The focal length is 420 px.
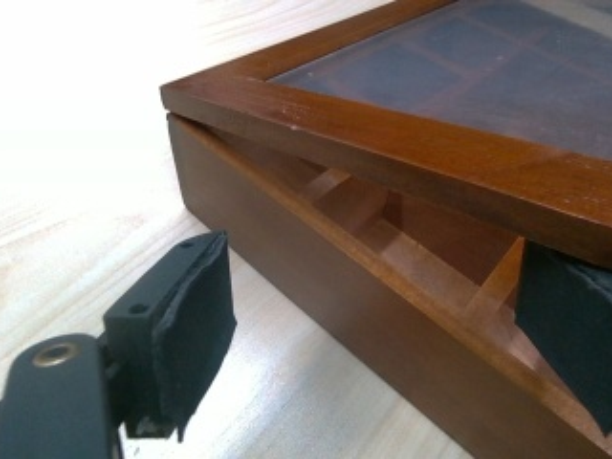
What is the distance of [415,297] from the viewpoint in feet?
0.376

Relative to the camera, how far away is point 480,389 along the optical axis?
0.113 metres

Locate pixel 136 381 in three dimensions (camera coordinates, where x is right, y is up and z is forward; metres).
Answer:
(-0.027, -0.024, 0.068)

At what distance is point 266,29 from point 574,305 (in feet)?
1.023

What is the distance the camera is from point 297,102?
123mm

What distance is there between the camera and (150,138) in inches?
8.97

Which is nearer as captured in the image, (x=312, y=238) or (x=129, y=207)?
(x=312, y=238)

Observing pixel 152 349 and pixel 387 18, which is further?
pixel 387 18

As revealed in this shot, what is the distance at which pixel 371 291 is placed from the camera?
0.125 m

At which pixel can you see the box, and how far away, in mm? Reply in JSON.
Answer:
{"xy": [312, 259], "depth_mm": 138}

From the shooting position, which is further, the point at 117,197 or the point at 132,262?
the point at 117,197

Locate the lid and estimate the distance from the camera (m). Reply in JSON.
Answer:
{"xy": [463, 163], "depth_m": 0.084}

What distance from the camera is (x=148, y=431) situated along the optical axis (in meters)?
0.070

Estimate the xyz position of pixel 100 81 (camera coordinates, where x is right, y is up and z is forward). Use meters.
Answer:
(-0.124, 0.089, 0.256)

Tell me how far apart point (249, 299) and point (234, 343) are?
1.9 cm

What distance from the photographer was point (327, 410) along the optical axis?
0.144m

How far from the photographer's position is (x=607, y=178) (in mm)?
75

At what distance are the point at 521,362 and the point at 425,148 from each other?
0.201 feet

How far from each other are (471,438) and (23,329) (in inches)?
6.31
